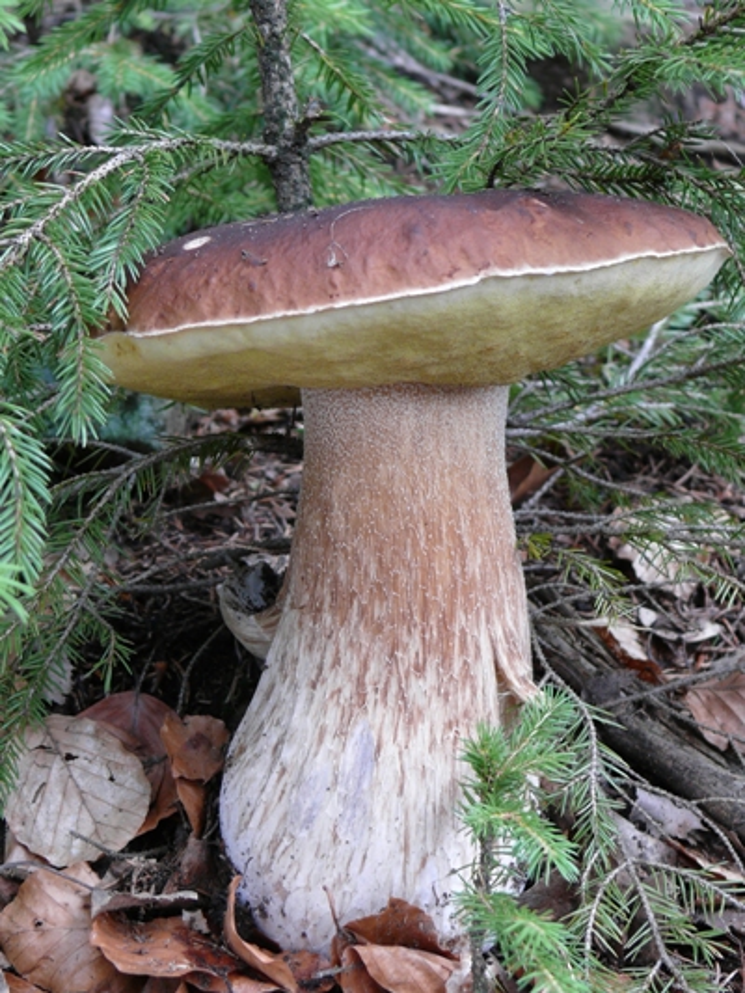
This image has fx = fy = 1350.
* **the mushroom stem at (379, 660) - width (millimeters):** 83
* **object length the mushroom cap at (403, 291) (millimeters):** 174
* **the mushroom cap at (403, 291) range from camera (millimeters):** 353
